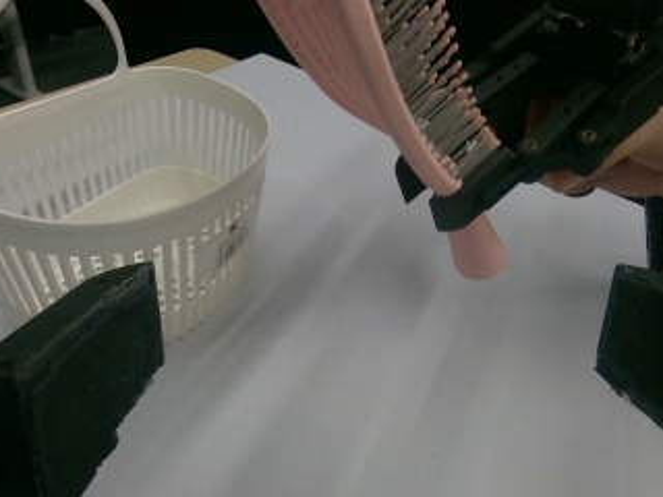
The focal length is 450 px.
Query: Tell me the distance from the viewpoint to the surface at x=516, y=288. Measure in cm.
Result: Roughly 34.9 cm.
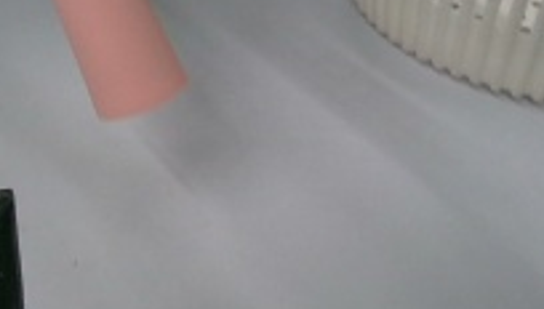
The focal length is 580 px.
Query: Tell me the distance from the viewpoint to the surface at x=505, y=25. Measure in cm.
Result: Roughly 19.2 cm.
